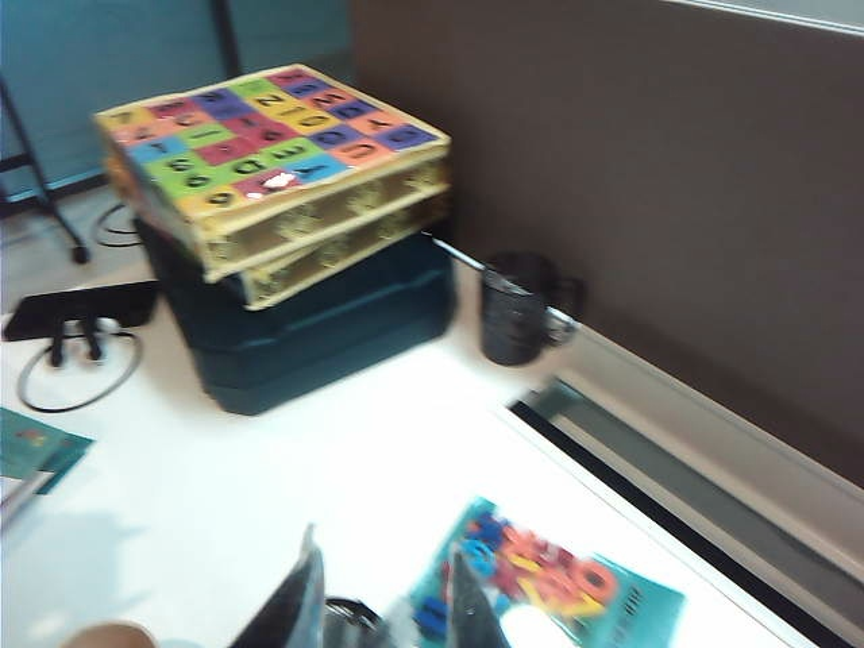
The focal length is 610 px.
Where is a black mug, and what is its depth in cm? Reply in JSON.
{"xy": [529, 304], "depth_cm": 59.9}
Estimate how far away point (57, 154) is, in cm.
264.6
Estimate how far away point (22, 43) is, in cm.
237.1
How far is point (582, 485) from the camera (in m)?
0.529
